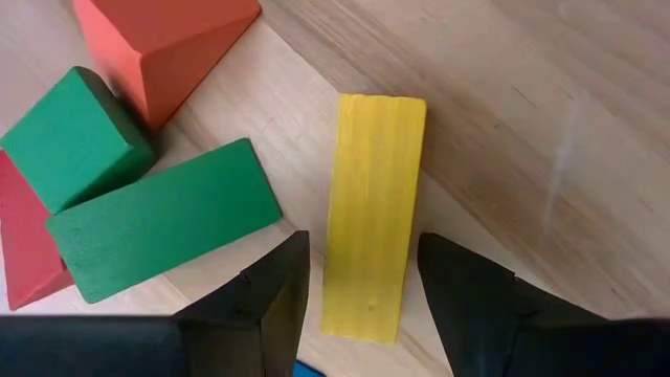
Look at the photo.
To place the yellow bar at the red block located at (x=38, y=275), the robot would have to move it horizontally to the left in the image.
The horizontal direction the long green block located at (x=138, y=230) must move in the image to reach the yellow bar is right.
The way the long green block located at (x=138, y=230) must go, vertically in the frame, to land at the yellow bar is up.
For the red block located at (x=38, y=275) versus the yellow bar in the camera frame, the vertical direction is down.
